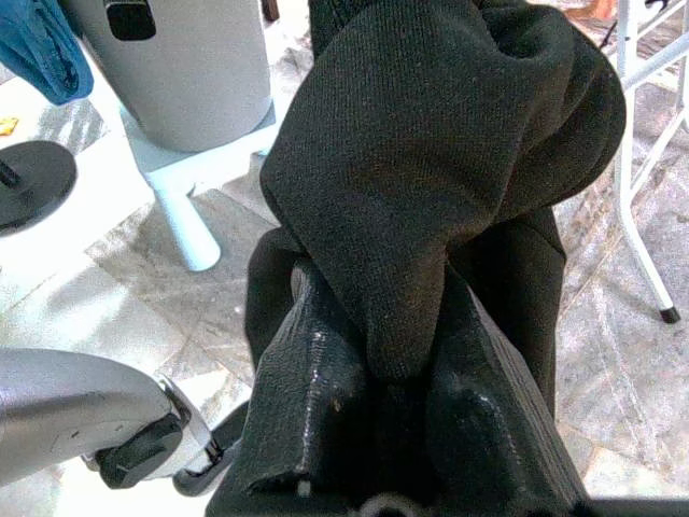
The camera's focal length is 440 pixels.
Operator: how far away is point (618, 208) from point (127, 214)
In millimeters, please. Tell me briefly.
Robot: About 1056 mm apart.
Operator: how far away is point (18, 457) from point (500, 92)
In millimeters, please. Tell me briefly.
Robot: About 347 mm apart.
Operator: how far away is point (117, 416) from point (346, 75)
In millimeters, please. Tell me briefly.
Robot: About 378 mm apart.
Operator: Compare the depth of point (127, 214) and point (117, 416). Which is farther? Tell me briefly.
Robot: Point (127, 214) is more distant.
Operator: Find the distance between point (500, 92) and the camera. In millimeters, please. Tell me briefly.
Robot: It's about 72 mm away.
